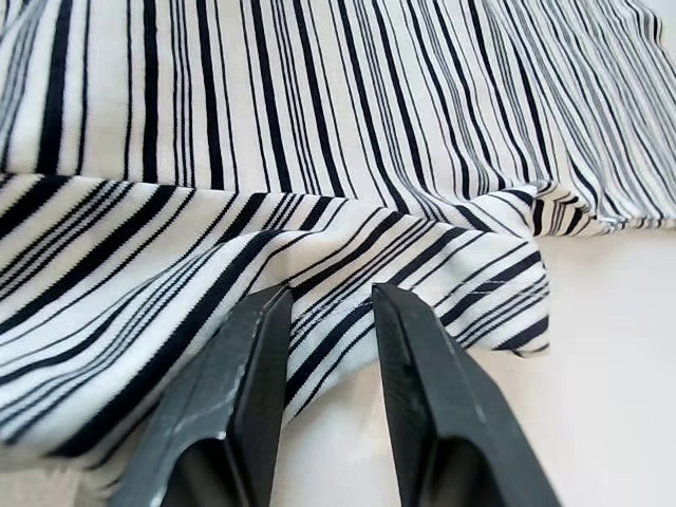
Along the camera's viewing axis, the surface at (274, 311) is 8.0 cm out.
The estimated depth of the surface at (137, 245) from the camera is 8.8 cm.
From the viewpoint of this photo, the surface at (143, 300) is 8.0 cm away.
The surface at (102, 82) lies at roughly 9.1 cm from the camera.
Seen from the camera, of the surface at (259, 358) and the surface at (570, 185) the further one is the surface at (570, 185).
